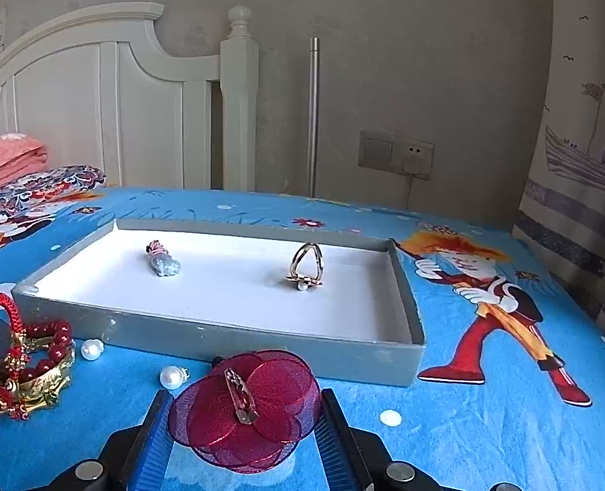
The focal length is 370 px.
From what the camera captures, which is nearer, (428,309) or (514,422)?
(514,422)

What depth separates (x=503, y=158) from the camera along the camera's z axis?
0.772 metres

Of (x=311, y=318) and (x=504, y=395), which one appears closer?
(x=504, y=395)

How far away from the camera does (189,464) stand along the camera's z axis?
148mm

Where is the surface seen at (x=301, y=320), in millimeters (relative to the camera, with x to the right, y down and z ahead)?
(0, 54, 270)

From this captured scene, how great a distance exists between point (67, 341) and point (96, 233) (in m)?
0.178

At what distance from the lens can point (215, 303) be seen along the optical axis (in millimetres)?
280

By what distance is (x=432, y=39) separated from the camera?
0.737m

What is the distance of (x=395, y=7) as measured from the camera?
736 mm

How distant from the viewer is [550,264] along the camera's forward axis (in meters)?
0.498

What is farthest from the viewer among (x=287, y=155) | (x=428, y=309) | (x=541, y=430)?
(x=287, y=155)

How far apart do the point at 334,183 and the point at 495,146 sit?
0.411m

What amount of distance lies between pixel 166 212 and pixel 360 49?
61.7 centimetres

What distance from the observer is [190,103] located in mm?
915

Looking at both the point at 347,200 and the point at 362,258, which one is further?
the point at 347,200

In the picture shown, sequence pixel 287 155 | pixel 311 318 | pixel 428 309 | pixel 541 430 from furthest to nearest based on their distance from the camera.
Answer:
pixel 287 155, pixel 428 309, pixel 311 318, pixel 541 430

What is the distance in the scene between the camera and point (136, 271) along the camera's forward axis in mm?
318

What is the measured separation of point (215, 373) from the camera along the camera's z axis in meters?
0.109

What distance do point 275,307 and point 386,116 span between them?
69.2 cm

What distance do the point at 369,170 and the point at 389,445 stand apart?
0.778 m

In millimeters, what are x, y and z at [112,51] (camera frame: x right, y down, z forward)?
(-537, -624, 923)

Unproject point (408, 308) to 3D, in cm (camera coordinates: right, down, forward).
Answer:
(7.7, 4.2, 25.7)

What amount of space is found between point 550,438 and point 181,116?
3.322 ft
